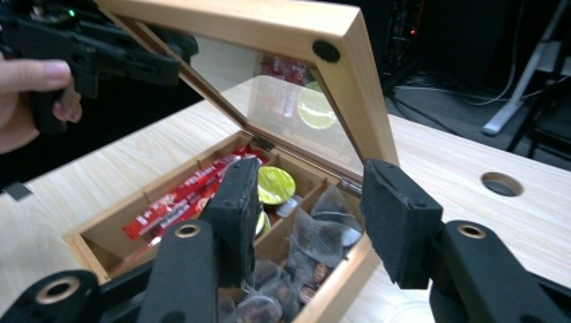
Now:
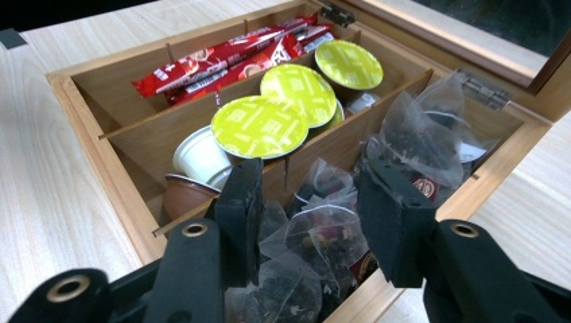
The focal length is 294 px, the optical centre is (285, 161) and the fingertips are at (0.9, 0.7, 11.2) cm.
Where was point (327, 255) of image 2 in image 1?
out of view
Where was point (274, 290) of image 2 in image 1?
out of view
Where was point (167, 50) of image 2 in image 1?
[144, 197]
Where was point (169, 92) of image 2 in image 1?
[148, 231]
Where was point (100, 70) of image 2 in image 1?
[99, 224]
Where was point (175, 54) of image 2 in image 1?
[151, 197]
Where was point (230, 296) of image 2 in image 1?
out of view
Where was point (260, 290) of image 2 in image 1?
out of view
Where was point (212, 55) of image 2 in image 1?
[175, 198]
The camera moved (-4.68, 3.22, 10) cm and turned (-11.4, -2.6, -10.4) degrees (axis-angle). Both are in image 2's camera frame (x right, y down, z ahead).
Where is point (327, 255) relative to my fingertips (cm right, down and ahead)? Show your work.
Same point in image 1: out of view, so can't triangulate
Depth ~ 12.2 cm
Right of the camera = (x - centre x) * depth / focal length = (327 - 285) * 12.2 / 294 = 1.7 cm
Down from the camera = (y - centre y) * depth / focal length = (255 - 161) * 12.2 / 294 = 3.9 cm
Offset = (right, down, depth) - fingertips = (1.7, 3.9, 12.2) - (0.9, 0.7, 11.2) = (0.8, 3.2, 1.0) cm
Would the fingertips close on that exact spot? no
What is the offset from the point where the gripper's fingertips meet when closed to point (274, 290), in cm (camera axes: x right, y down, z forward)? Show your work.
Same point in image 1: out of view, so can't triangulate
Depth ~ 11.8 cm
Right of the camera = (x - centre x) * depth / focal length = (274 - 285) * 11.8 / 294 = -0.4 cm
Down from the camera = (y - centre y) * depth / focal length = (290 - 161) * 11.8 / 294 = 5.2 cm
Offset = (right, down, depth) - fingertips = (-0.4, 5.2, 11.8) - (0.9, 0.7, 11.2) = (-1.3, 4.5, 0.6) cm
Would the fingertips close on that exact spot? no
